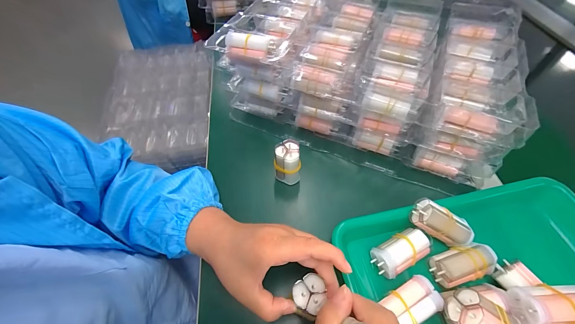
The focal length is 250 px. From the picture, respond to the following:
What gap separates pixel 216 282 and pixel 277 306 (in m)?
0.102

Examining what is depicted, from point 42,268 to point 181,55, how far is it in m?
0.773

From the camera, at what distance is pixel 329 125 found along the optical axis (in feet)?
1.340

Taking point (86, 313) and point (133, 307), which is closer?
point (86, 313)

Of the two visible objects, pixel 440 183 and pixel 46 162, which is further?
pixel 440 183

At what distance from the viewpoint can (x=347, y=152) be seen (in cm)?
40.2

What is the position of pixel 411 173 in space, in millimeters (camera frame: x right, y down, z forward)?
(191, 18, 387)

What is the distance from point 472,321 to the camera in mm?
219

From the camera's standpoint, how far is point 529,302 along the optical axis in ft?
0.763

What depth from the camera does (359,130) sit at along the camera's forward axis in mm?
385

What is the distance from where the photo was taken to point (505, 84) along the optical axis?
33.4cm

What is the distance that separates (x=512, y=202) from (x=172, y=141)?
27.32 inches

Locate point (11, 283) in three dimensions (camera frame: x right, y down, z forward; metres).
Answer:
(-0.187, 0.082, 0.171)

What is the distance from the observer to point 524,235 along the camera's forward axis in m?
0.407

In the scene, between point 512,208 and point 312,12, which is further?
point 312,12

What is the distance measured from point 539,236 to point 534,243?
0.56 inches

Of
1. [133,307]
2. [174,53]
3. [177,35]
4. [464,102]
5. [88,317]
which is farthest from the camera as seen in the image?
[177,35]

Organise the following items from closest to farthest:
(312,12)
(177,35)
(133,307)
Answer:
(133,307)
(312,12)
(177,35)

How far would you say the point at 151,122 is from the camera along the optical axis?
64.2cm

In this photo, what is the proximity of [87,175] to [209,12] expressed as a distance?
54.8 centimetres

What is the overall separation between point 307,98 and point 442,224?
245 mm

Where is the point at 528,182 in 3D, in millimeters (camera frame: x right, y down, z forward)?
(338, 28, 353)

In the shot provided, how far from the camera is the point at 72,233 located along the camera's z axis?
21.8 cm
